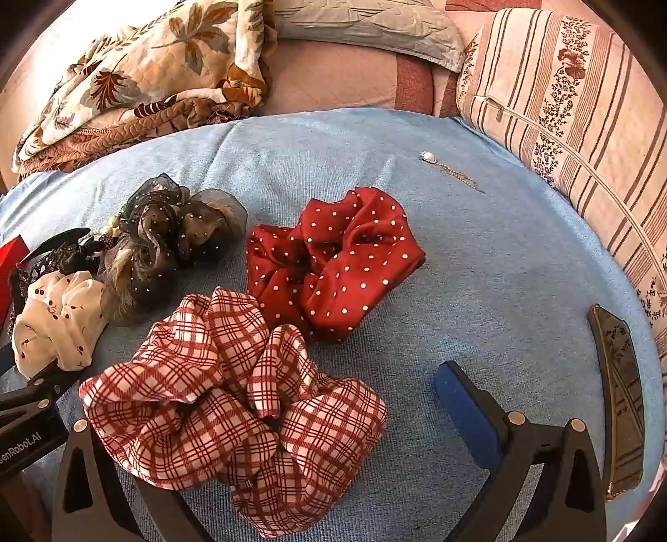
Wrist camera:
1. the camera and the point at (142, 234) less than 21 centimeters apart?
Yes
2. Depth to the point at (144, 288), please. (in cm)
From where the picture was taken, the point at (144, 288) is about 10.4 centimeters away.
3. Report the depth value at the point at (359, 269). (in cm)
Looking through the camera, the point at (359, 269) is about 9.7 centimeters away.
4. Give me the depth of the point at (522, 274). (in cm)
The estimated depth of the point at (522, 274) from the camera is 14.9 centimeters.
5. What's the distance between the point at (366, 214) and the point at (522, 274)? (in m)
Straight-line distance, the point at (366, 214) to the point at (522, 274): 0.134 meters.
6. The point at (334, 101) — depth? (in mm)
Along the camera's viewing axis, the point at (334, 101) is 388 millimeters out.
